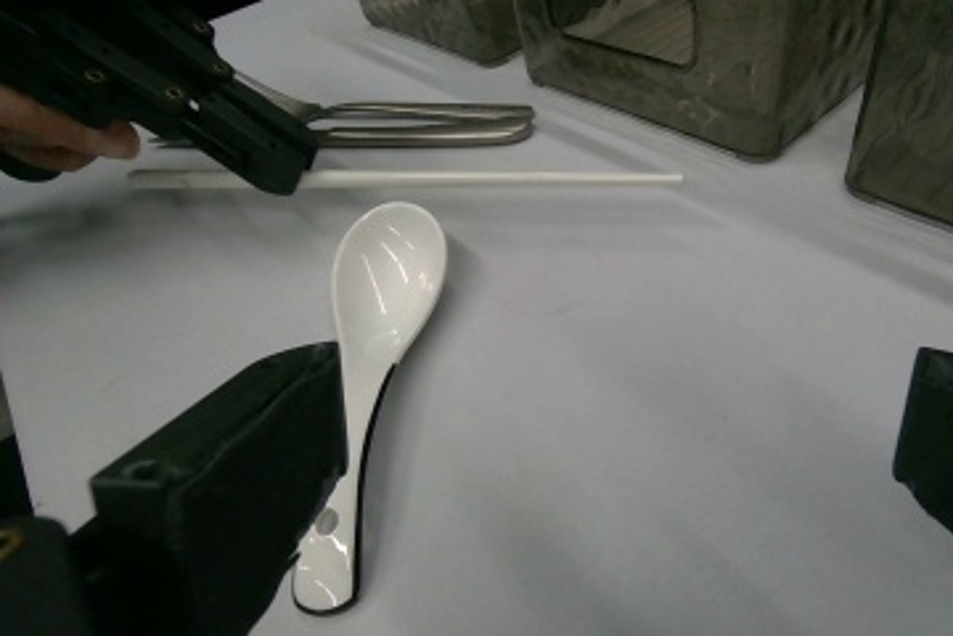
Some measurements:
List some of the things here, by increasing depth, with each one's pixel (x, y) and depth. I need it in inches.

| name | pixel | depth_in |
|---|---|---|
| white spoon | [390, 263] | 8.0 |
| gray transparent plastic container | [747, 78] | 8.2 |
| metal fork | [416, 123] | 11.9 |

